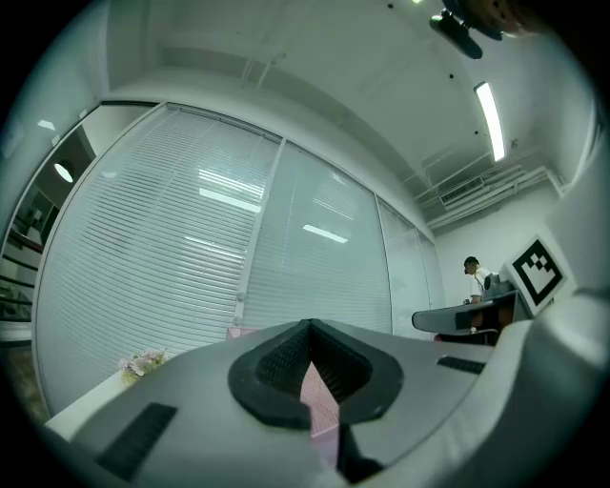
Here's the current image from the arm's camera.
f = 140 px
In camera coordinates, the surface at (341, 155) has a depth of 1424 mm.
The depth of the surface at (357, 221) is 1150 mm.
Between the surface at (193, 254) and the surface at (230, 200), the one lying at greater depth is the surface at (230, 200).
The nearer to the camera, of the surface at (247, 321) and the surface at (426, 202), is the surface at (247, 321).
Measured from the camera, the surface at (427, 236) is 2185 mm away.
Going straight from the surface at (193, 254) to the surface at (426, 202) covers 3756 mm.
